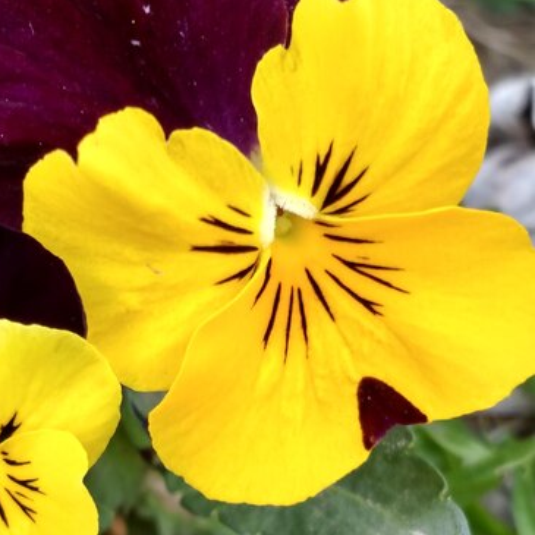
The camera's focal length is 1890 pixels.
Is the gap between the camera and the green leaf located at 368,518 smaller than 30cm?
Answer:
yes
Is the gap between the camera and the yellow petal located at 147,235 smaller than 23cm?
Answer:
yes
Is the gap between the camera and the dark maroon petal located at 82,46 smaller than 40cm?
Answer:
yes
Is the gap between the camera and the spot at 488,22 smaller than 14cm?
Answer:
no
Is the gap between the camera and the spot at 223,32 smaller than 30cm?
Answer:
yes
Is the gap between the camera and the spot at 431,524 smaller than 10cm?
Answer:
no
